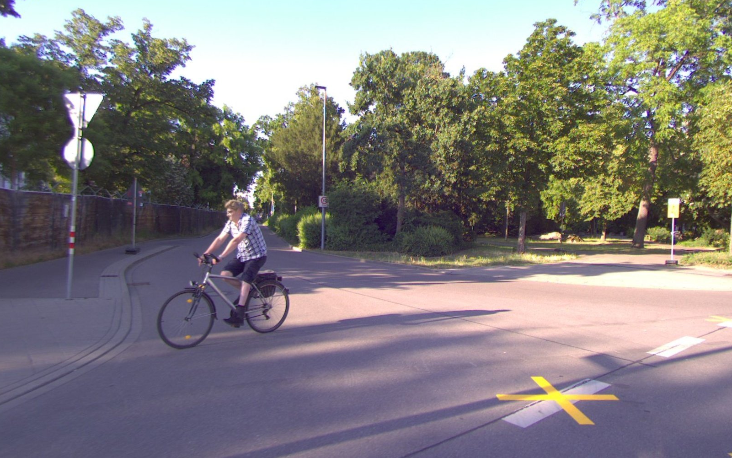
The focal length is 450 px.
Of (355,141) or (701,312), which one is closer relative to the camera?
(701,312)

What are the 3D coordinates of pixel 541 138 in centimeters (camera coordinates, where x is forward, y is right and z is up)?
(2167, 851, 419)

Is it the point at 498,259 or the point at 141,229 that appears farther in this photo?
the point at 141,229

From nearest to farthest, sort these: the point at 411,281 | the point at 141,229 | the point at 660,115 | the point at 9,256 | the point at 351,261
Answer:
the point at 411,281, the point at 9,256, the point at 351,261, the point at 660,115, the point at 141,229

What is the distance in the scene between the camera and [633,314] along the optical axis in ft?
25.5

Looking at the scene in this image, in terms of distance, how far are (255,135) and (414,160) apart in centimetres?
5563

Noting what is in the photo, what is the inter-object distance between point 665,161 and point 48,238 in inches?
1452

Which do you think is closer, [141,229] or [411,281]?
[411,281]

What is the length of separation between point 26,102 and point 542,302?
1784 centimetres

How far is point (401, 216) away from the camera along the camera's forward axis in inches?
929

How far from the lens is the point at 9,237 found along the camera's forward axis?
44.2 feet

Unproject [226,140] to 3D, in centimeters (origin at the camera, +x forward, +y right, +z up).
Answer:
(5616, -1693, 1043)

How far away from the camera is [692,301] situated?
947 centimetres

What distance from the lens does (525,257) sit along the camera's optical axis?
816 inches

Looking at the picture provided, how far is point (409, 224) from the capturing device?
77.4 feet

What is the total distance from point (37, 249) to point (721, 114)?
26.8 metres

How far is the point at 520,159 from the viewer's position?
2175cm

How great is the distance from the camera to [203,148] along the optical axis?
59.5 meters

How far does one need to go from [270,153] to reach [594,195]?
3049 centimetres

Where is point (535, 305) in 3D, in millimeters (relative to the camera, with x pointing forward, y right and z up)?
(8605, 3256, -1417)

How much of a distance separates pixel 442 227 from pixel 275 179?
20.2 metres

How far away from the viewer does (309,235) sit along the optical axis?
1005 inches

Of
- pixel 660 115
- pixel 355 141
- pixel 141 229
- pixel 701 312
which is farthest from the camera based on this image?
pixel 141 229
